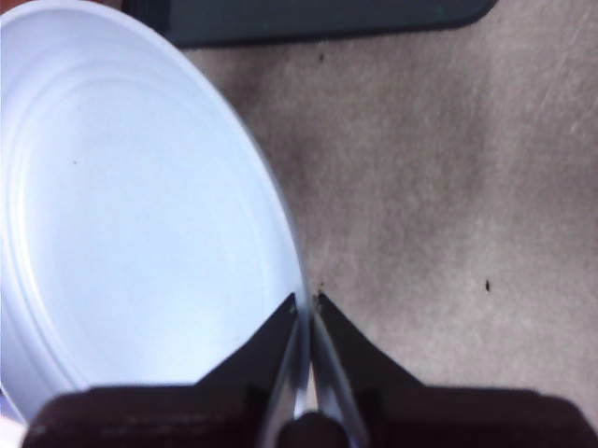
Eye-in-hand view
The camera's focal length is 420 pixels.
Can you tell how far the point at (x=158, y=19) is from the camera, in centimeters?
31.2 centimetres
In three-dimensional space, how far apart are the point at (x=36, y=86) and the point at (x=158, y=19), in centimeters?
16.9 centimetres
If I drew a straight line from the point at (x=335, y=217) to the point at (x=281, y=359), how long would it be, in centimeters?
17.4 centimetres
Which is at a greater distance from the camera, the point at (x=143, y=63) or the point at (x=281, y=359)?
the point at (x=143, y=63)
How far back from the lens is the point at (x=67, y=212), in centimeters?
19.5 centimetres
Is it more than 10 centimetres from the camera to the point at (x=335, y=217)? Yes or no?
yes
